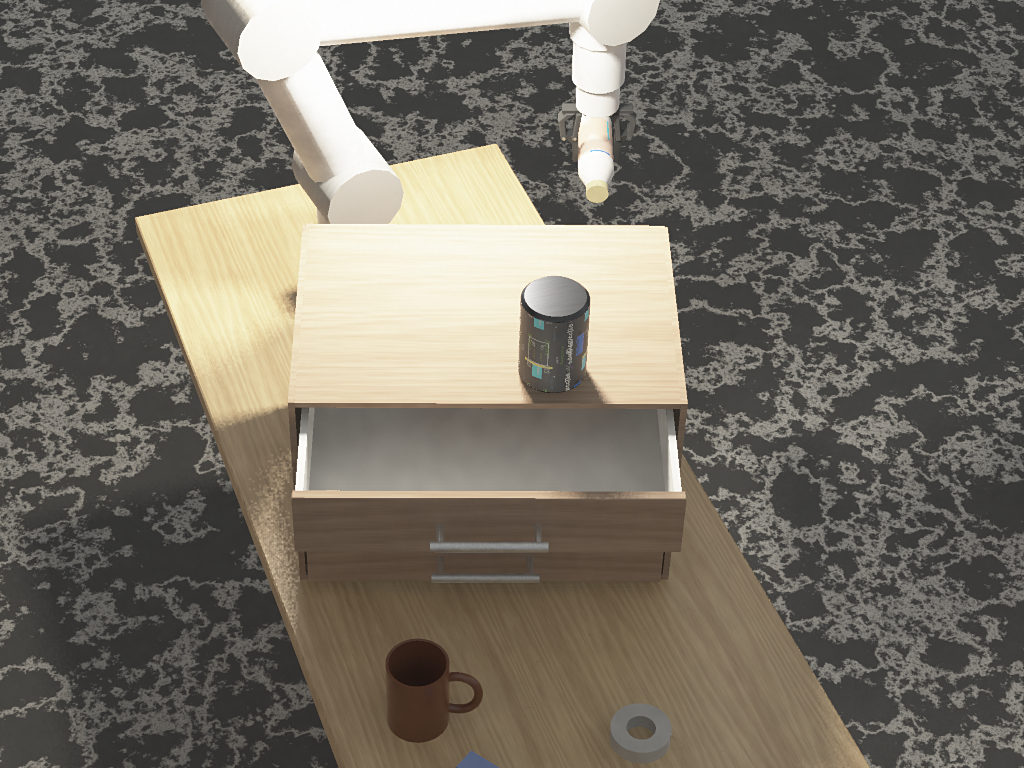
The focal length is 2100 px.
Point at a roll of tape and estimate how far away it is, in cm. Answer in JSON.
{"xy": [637, 746], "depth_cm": 225.6}
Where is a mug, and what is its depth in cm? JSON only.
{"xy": [422, 690], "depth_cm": 221.5}
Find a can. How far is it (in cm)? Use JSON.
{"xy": [553, 334], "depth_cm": 220.4}
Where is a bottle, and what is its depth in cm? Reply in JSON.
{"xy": [595, 156], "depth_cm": 284.3}
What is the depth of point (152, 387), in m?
3.615
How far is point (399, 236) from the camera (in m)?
2.455
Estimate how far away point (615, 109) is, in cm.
279.7
